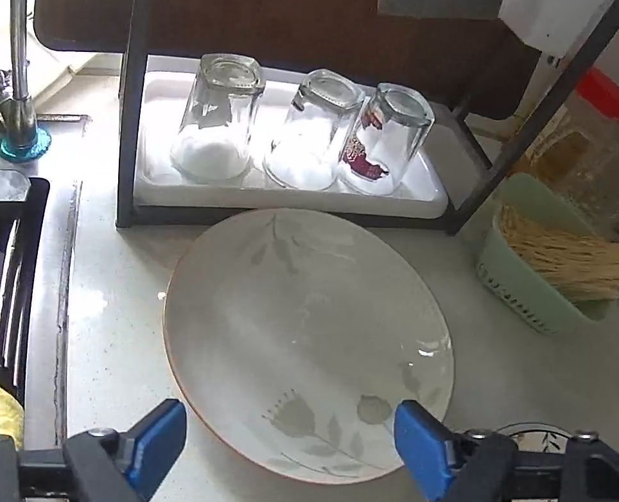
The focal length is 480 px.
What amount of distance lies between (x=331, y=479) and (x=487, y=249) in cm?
23.8

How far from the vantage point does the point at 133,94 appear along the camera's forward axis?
236 mm

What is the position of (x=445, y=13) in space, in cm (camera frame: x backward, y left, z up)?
(-26.8, -8.5, 15.0)

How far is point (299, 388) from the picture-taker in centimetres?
29.3

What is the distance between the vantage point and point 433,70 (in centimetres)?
38.4

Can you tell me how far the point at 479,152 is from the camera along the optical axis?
40.0 centimetres

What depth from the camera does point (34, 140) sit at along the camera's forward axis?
1.100 feet

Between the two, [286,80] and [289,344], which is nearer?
[289,344]

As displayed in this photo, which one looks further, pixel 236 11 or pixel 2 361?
pixel 236 11

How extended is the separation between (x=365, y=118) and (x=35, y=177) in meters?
0.263

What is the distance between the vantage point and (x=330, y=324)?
33.1 centimetres

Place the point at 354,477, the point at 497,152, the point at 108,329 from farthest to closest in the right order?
the point at 497,152 > the point at 108,329 > the point at 354,477

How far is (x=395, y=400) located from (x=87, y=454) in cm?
25.1

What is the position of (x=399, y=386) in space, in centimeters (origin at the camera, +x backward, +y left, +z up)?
(-31.0, -6.1, -8.9)

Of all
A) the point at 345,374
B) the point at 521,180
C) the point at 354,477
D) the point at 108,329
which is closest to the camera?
the point at 354,477

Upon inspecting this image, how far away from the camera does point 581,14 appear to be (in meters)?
0.263

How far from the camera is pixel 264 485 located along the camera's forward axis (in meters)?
0.250

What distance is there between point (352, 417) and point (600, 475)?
22.1cm

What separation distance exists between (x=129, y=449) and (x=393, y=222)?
0.340m

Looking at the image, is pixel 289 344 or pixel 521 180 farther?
pixel 521 180

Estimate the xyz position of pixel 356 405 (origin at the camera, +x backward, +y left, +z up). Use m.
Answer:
(-0.296, -0.031, -0.098)

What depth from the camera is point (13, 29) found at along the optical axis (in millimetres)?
256

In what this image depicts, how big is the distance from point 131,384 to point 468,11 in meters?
0.309
